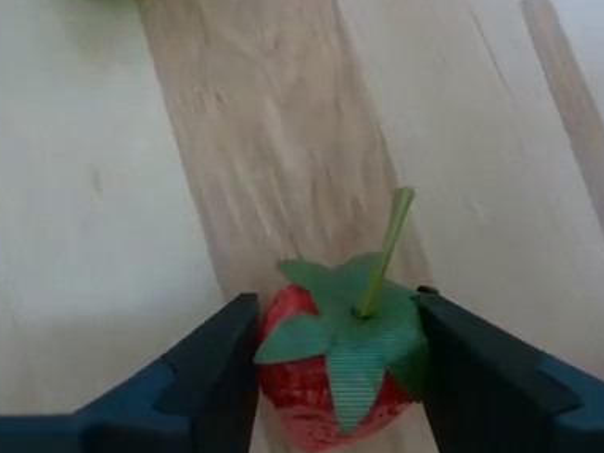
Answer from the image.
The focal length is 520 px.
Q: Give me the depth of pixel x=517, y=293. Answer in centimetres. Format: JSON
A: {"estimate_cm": 12.0}
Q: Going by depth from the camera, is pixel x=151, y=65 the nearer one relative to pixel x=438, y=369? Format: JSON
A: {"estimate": false}
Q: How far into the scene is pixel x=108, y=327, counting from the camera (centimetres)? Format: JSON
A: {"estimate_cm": 11.0}
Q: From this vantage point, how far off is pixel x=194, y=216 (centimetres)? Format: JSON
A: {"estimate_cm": 11.4}
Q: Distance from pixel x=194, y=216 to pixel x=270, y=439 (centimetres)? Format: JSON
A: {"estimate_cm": 5.1}
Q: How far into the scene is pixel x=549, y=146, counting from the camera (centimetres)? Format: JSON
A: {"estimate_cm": 12.5}
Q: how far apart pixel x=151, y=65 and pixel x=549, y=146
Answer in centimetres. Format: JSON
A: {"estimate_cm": 9.6}
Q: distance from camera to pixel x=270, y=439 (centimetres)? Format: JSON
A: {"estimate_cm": 11.1}
